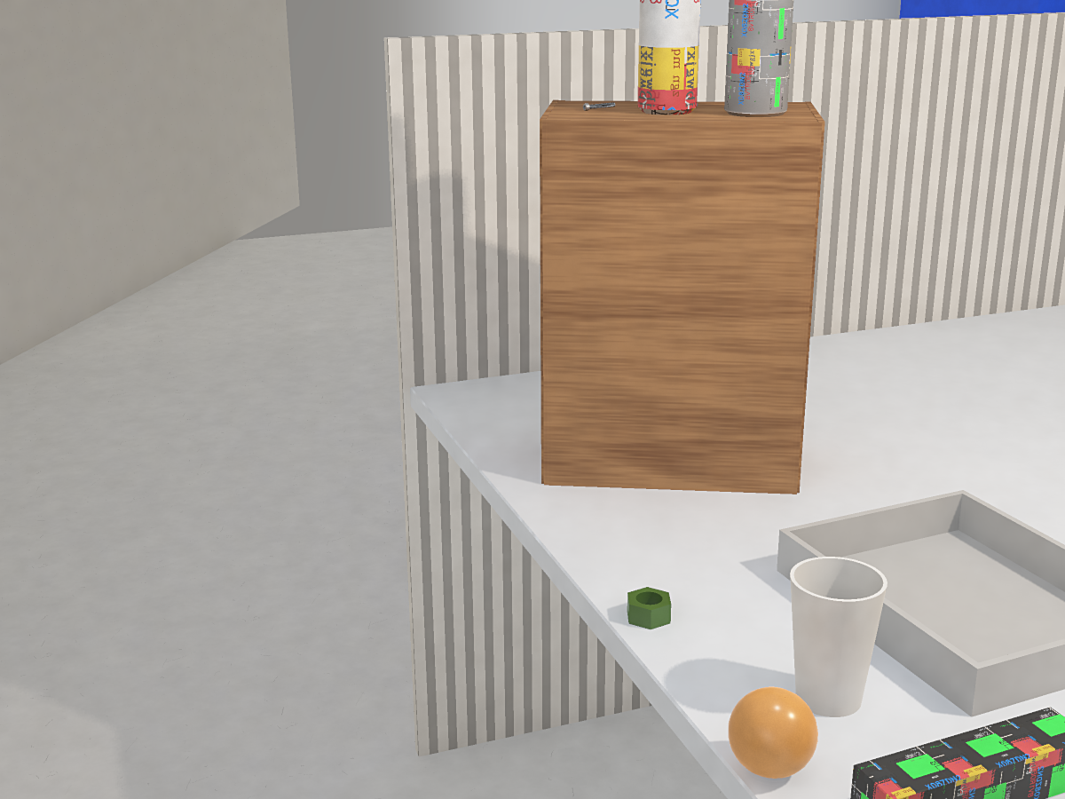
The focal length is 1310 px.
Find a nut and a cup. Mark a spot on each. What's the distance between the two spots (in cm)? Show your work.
Nut: pixel (649, 608), depth ~ 119.1 cm
Cup: pixel (834, 630), depth ~ 102.7 cm
Difference in the image plane ~ 13.1 cm
Depth difference = 119.1 - 102.7 = 16.4 cm
Distance = sqrt(difference in the image plane**2 + depth difference**2) = sqrt(13.1**2 + 16.4**2) = 21.0 cm
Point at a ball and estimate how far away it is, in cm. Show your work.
Location: (772, 732)
Edges: (773, 687), (773, 778)
Span in pixels = 778 - 687 = 91 px
Real span ~ 6.5 cm
Distance = focal length * real span / span in pixels = 1310 * 6.5 / 91 = 93.6 cm
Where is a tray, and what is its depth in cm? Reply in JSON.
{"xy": [956, 594], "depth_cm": 124.8}
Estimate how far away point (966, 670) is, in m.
1.059
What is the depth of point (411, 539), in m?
1.896
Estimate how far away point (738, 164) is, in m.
1.354
